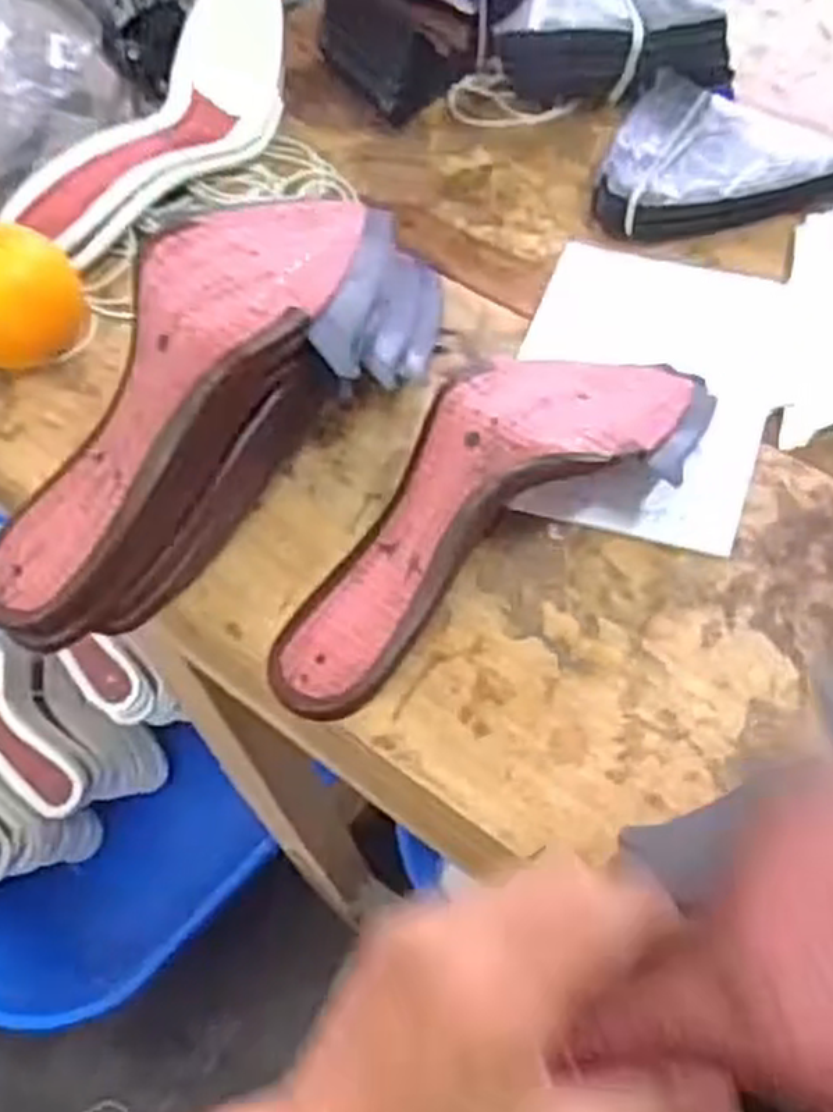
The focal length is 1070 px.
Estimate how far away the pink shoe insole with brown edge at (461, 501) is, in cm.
46.4
